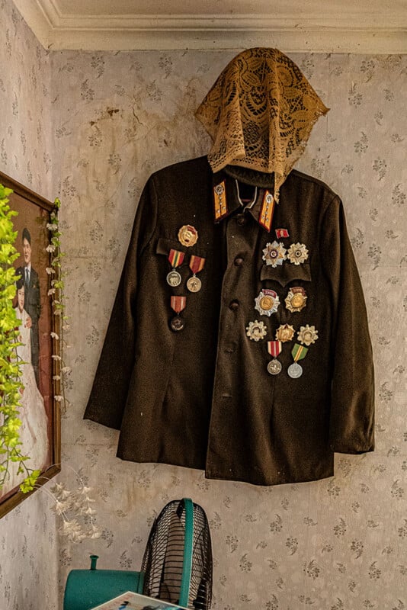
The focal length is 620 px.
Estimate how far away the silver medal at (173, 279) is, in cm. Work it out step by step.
Endpoints: (173, 269), (173, 287)
Real span ≈ 6.2 cm
Span in pixels = 287 - 269 = 18 px
Depth = focal length × real span / span in pixels = 620 × 6.2 / 18 = 213.6 cm
